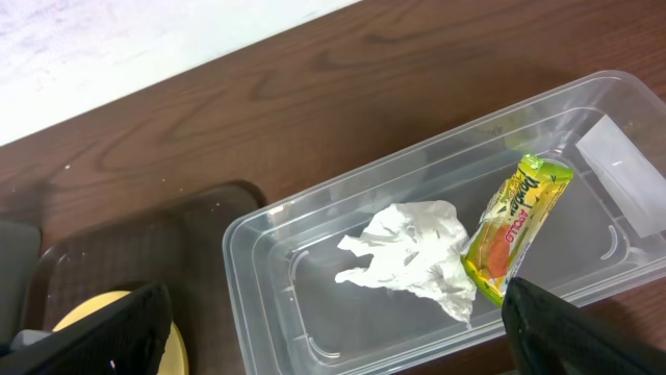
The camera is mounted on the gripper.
Left or right: where is the wrapper @ (516, 225) relative to the jaws? Answer: right
whats the distance to the napkin @ (410, 255) from the gripper fingers
Answer in centimetres. Just the number. Answer: 20.9
Along the direction of approach, how far does the wrapper @ (516, 225) lie ahead of the tips (centimetres)? Just the number. Answer: 17.3
